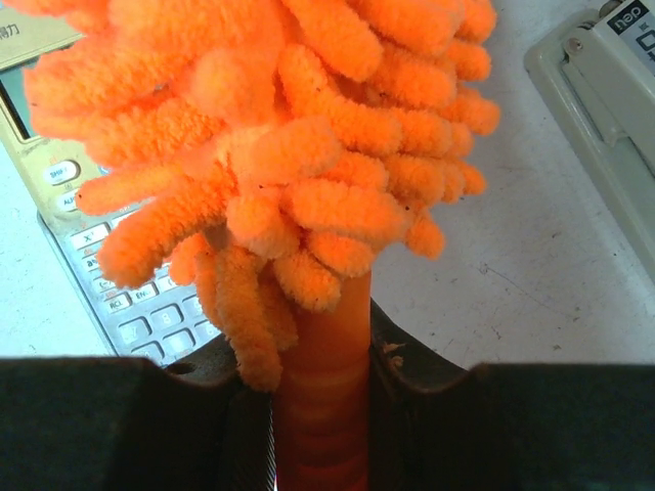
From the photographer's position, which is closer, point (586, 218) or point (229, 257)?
point (229, 257)

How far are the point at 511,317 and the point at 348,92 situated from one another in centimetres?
14.9

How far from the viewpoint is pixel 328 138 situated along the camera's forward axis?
2.60 inches

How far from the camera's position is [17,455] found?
0.096 ft

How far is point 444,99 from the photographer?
78mm

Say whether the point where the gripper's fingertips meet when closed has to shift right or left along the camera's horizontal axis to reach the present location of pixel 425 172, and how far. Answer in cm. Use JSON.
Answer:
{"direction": "right", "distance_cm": 2.1}

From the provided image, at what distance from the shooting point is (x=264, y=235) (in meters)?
0.069

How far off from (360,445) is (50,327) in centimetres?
13.7

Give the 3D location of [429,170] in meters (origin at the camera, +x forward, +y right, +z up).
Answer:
(0.080, 0.020, 0.016)

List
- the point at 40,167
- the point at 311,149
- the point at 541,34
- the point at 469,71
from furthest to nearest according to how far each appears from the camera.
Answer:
1. the point at 541,34
2. the point at 40,167
3. the point at 469,71
4. the point at 311,149

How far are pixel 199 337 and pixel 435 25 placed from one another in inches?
5.10

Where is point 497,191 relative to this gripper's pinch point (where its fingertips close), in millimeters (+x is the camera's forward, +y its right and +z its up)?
(24, 75, 42)

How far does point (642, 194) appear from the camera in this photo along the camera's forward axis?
0.526 feet

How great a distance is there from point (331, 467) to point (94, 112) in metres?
0.092

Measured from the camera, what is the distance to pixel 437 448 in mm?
54

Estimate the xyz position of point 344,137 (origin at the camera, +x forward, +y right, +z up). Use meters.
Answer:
(0.070, 0.003, 0.019)

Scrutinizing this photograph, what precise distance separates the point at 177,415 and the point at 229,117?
45 millimetres

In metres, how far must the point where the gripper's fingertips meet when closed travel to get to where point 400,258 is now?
0.044

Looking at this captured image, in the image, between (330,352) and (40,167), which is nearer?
(330,352)

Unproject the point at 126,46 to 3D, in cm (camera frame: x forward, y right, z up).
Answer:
(6.2, -3.1, 3.1)

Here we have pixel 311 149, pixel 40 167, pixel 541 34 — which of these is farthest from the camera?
pixel 541 34

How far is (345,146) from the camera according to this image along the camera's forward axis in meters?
0.071

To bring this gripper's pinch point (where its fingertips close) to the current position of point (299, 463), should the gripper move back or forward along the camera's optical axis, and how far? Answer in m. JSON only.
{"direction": "back", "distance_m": 0.050}

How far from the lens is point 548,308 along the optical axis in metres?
0.186

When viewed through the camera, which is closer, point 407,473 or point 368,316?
point 407,473

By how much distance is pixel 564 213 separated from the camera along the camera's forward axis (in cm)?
17.8

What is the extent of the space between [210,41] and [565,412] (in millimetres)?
65
